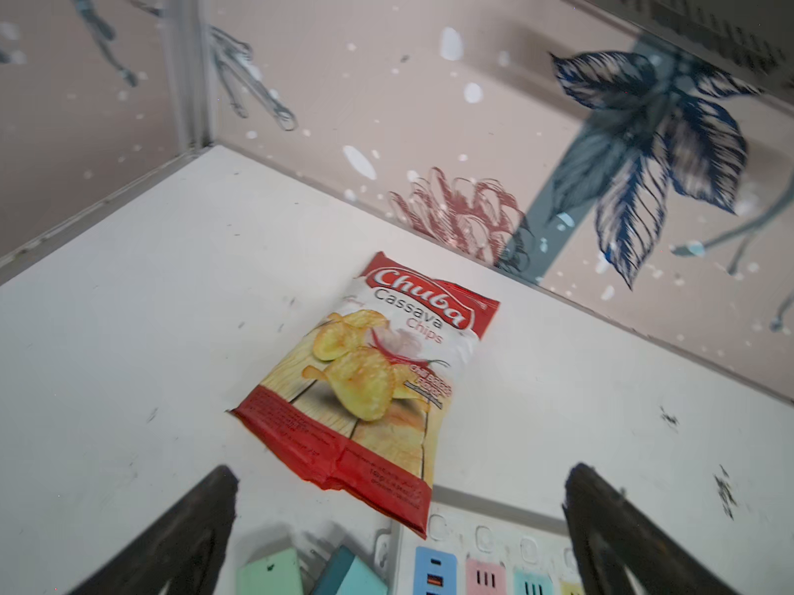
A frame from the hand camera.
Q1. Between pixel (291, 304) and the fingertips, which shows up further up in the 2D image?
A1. pixel (291, 304)

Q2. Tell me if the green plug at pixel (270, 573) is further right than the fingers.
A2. no

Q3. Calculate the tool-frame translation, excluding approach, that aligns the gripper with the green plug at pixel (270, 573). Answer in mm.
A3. 86 millimeters left, then 176 millimeters down

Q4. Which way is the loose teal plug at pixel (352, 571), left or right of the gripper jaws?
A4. left

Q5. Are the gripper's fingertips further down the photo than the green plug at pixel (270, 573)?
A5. no

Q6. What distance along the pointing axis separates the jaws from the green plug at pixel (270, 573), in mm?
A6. around 62 millimeters

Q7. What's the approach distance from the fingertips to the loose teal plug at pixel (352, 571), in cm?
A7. around 6.9 centimeters

